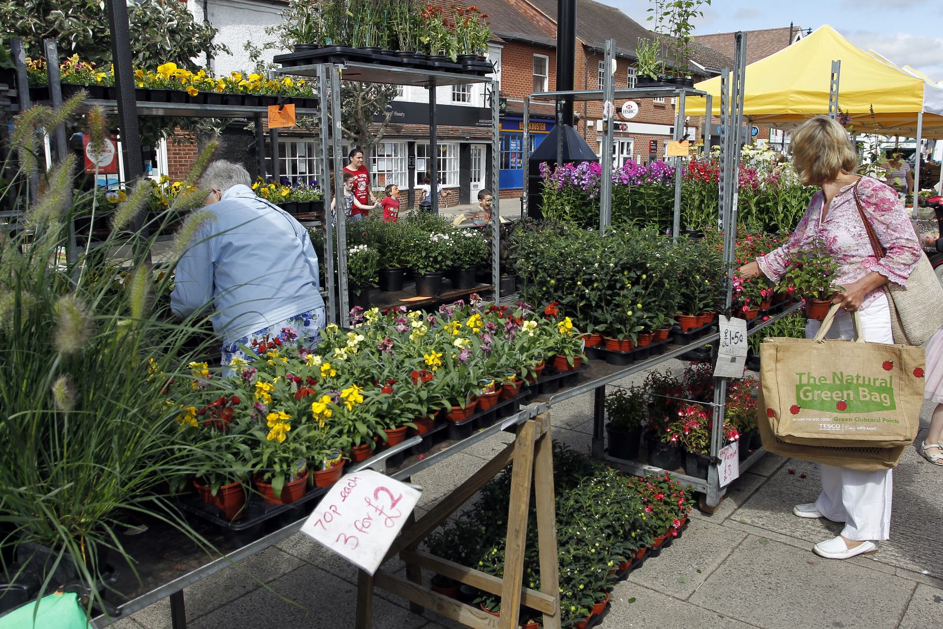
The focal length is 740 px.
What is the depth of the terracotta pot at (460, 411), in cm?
227.1
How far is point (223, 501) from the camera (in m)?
1.715
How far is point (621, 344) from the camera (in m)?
3.043
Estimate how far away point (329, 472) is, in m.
1.892
